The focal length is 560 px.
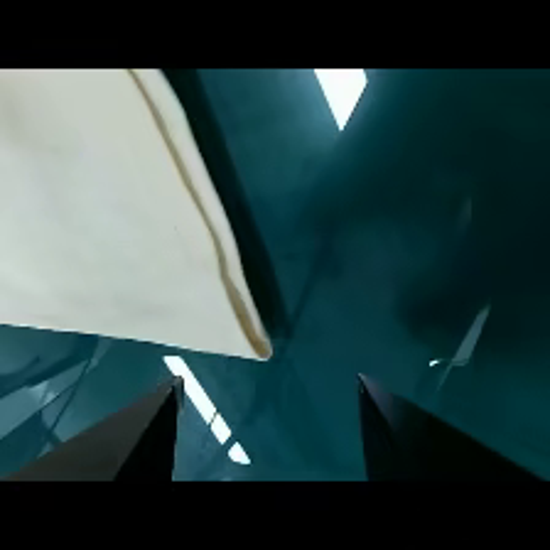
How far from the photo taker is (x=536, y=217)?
13.7cm

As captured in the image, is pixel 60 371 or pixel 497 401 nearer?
pixel 497 401

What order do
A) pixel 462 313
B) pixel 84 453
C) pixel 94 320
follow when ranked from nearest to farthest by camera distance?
pixel 84 453 → pixel 462 313 → pixel 94 320

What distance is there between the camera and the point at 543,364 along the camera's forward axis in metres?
0.16

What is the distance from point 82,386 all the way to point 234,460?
86 millimetres

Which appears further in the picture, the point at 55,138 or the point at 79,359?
the point at 79,359

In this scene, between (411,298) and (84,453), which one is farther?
(411,298)

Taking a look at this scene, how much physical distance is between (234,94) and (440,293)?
0.08 m

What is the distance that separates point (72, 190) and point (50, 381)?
14.1cm

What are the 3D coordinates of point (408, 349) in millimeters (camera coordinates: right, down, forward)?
(55, 14, 181)

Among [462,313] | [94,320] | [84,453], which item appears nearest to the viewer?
[84,453]

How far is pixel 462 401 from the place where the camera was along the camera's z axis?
18.5cm

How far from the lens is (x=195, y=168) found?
16.3cm

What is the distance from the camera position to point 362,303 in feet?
0.58

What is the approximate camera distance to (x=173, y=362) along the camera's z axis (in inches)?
9.41

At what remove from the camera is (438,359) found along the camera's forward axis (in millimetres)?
178

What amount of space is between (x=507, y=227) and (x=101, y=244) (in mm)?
131

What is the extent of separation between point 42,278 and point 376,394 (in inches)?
5.79

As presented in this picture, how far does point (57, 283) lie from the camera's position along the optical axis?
0.23 m

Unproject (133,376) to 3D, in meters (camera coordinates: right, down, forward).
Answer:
(-0.048, 0.033, 0.260)

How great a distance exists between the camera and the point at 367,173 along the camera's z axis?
0.15 metres

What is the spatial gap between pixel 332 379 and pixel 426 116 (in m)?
0.10

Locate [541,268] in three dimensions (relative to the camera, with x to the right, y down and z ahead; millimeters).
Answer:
(78, -9, 145)
